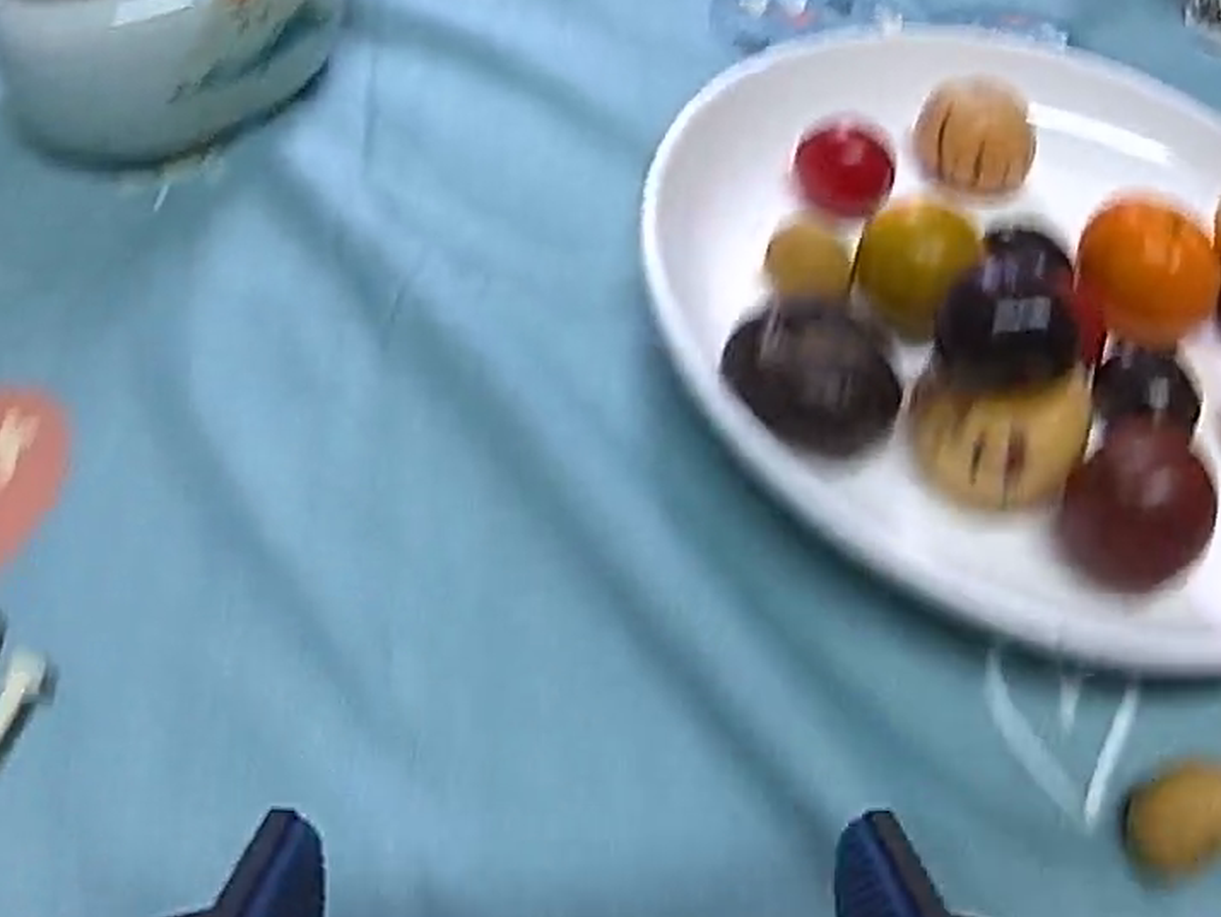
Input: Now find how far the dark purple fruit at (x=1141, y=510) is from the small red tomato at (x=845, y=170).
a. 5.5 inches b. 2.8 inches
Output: a
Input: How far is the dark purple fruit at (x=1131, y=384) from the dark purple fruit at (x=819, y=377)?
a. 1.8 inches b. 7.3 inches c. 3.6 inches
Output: c
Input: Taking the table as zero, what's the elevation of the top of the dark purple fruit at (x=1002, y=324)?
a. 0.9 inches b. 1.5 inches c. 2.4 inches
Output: c
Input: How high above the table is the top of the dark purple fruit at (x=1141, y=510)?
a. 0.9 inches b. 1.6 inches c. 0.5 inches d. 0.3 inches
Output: b
